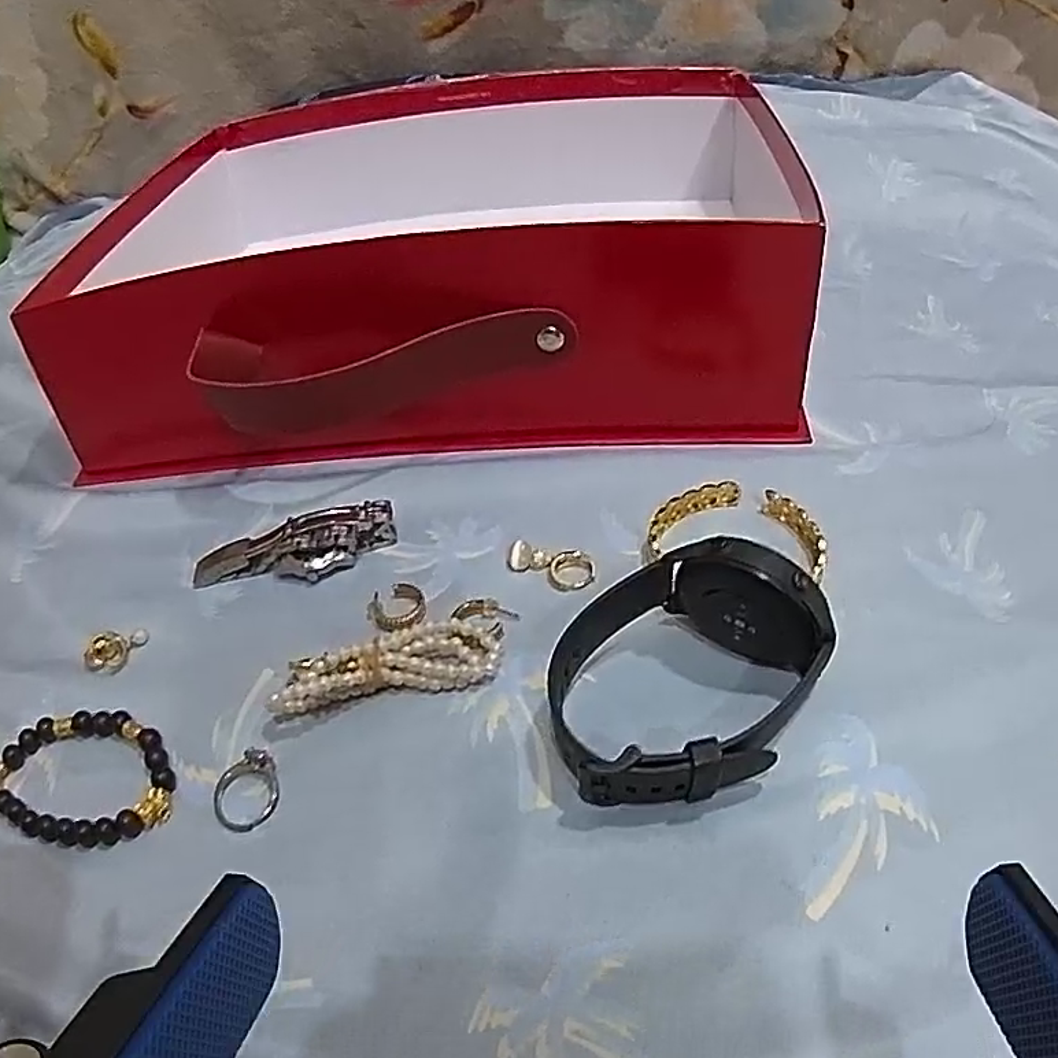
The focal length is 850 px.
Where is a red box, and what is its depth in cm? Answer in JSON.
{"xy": [518, 261], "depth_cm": 26.7}
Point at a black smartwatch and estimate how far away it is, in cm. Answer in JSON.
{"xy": [731, 588], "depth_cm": 23.2}
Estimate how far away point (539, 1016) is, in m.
0.186
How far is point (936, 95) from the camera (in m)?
0.524
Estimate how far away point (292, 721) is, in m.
0.244
